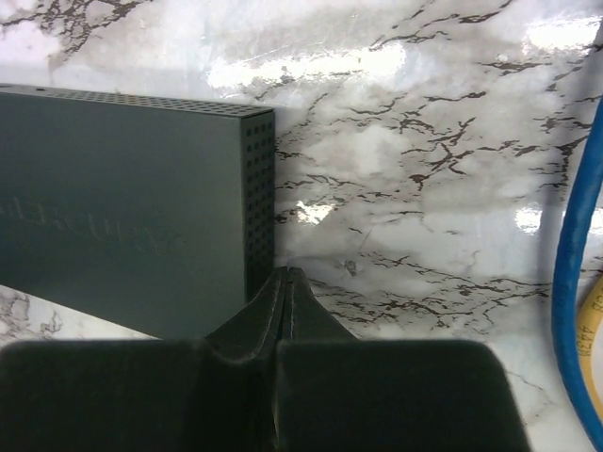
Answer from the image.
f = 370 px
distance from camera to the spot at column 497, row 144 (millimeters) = 110
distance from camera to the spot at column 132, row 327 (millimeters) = 166
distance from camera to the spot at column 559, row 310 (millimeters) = 109
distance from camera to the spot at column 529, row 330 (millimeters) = 128
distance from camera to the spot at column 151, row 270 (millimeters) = 147
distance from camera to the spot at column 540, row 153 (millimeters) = 107
